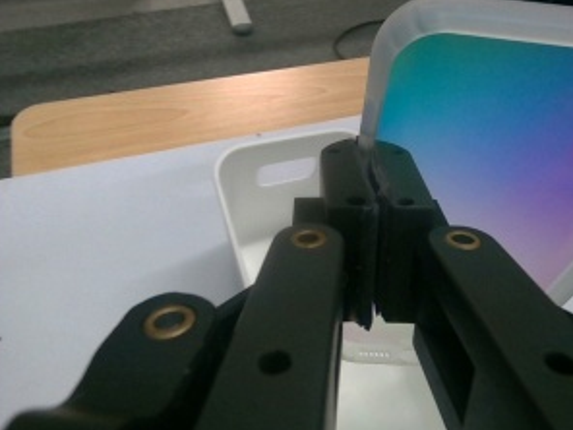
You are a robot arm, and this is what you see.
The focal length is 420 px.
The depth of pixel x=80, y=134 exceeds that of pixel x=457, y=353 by 32 cm.
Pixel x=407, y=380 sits 27 cm from the camera.
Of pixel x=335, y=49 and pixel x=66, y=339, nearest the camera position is pixel x=66, y=339.
